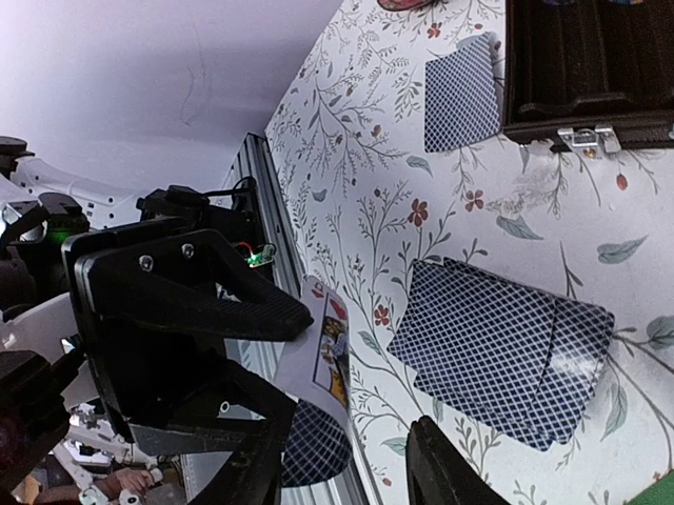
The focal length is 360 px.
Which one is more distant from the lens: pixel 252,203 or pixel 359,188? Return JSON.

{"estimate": "pixel 252,203"}

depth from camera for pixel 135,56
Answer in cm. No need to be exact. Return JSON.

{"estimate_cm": 44}

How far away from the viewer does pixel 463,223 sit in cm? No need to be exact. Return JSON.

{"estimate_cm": 21}

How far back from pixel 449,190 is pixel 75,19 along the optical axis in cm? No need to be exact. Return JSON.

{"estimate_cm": 13}

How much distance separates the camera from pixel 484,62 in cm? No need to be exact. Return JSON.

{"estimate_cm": 20}

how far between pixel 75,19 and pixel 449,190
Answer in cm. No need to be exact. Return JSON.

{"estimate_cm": 56}

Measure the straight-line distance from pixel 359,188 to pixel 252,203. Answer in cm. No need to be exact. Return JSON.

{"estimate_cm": 23}

